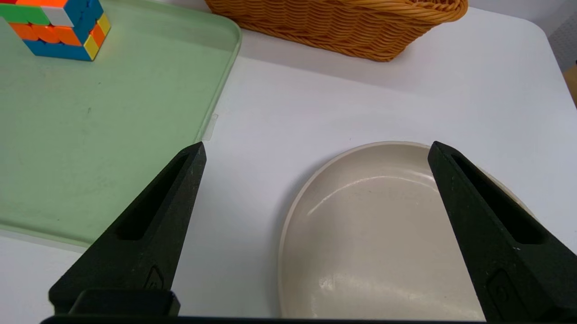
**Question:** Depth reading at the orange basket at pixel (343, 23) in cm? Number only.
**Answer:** 30.3

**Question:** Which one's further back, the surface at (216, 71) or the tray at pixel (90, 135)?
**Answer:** surface at (216, 71)

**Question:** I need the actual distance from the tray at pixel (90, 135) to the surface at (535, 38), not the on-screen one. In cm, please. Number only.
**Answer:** 57.8

